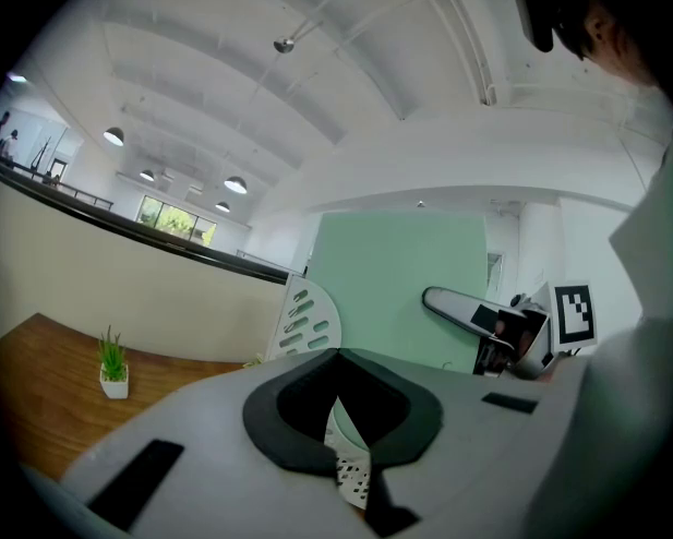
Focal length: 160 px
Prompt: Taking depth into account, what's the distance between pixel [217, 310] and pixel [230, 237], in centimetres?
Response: About 580.5 centimetres, straight-line.

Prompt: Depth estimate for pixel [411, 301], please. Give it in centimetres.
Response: Depth: 17.7 centimetres.

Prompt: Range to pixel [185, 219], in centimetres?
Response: Roughly 410.1 centimetres from the viewpoint.

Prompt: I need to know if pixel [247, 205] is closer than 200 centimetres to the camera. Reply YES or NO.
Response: NO.

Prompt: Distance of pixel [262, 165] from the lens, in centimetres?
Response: Somewhere near 352.9 centimetres.

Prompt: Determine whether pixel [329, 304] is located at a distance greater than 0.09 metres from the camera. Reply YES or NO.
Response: YES.

